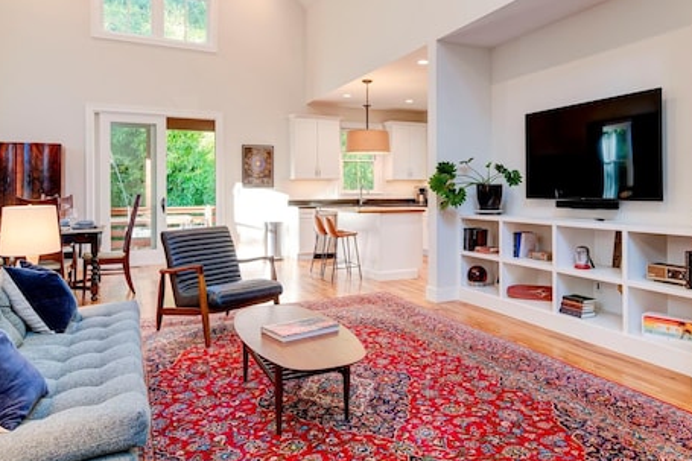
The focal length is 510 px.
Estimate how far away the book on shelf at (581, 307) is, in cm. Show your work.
Endpoints: (559, 303), (597, 309)
Real span: about 31.0 cm
Apparent span = sqrt((597 - 559)^2 + (309 - 303)^2) = 38 px
Depth = focal length * real span / apparent span = 510 * 31.0 / 38 = 416.1 cm
